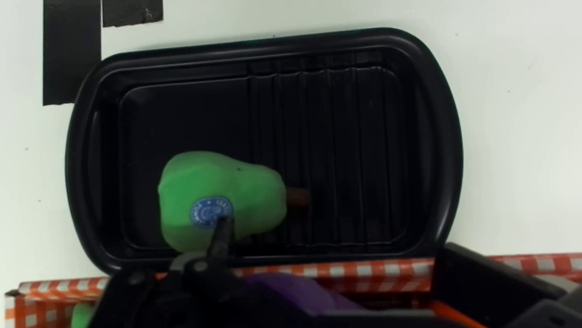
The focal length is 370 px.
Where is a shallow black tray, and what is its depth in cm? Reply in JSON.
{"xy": [180, 115], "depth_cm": 27.5}
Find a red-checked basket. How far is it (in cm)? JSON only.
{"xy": [386, 270], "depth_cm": 14.5}
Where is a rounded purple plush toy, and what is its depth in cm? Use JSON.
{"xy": [306, 292], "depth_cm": 14.7}
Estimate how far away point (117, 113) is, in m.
0.28
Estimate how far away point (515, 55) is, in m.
0.25
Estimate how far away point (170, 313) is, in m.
0.11
